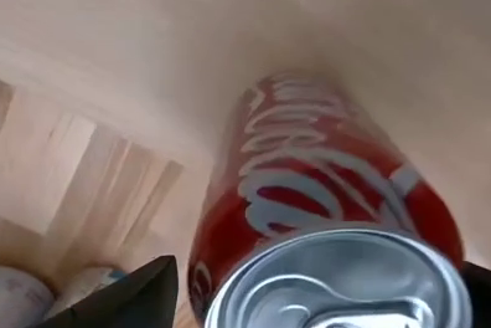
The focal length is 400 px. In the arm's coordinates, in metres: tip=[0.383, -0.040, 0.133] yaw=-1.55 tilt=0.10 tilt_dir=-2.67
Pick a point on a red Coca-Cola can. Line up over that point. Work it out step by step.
Red Coca-Cola can: at (330, 249)
Where the gripper would land: (320, 272)
Gap right in the image ~ -0.003 m
Gap up in the image ~ 0.023 m
Image right, in the arm's axes = (cos(yaw), sin(yaw)) = (cos(-1.55), sin(-1.55)) = (0.021, -1.000)
Image up, in the arm's axes = (-sin(yaw), cos(yaw)) = (1.000, 0.021)
Move = gap right * image right + gap up * image up = -0.003 * (0.021, -1.000) + 0.023 * (1.000, 0.021) = (0.023, 0.003) m
Goal = tip + move = (0.383, -0.040) + (0.023, 0.003) = (0.406, -0.037) m
Distance to move = sqrt(0.023**2 + 0.003**2) = 0.023 m
Lined up before moving (within 0.02 m)? 0.023 >= 0.02, so no
